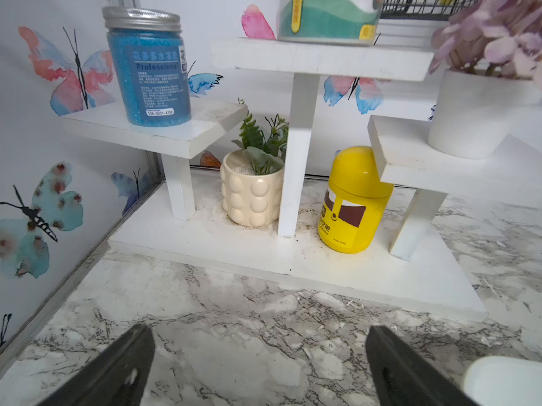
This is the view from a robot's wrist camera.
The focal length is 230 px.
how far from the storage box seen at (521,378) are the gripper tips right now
roughly 20.6 cm
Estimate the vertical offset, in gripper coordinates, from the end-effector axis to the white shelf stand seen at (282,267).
10.0 cm down
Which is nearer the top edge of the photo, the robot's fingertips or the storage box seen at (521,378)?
the robot's fingertips
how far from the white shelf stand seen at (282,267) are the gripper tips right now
roughly 18.7 cm
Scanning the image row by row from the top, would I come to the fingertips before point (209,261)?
no
